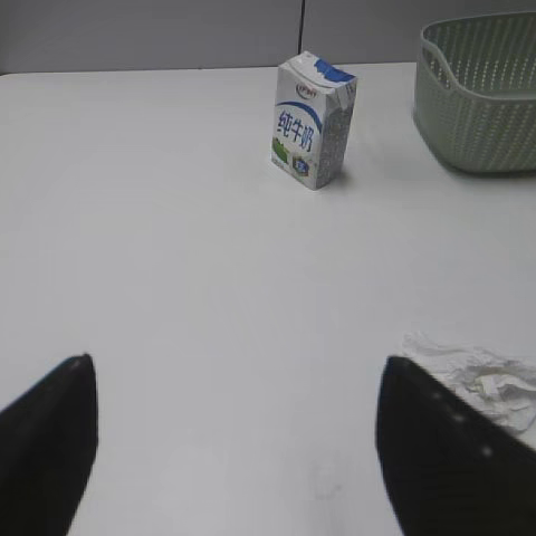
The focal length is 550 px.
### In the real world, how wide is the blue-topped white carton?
About 0.068 meters across.

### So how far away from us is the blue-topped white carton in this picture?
Around 0.457 meters.

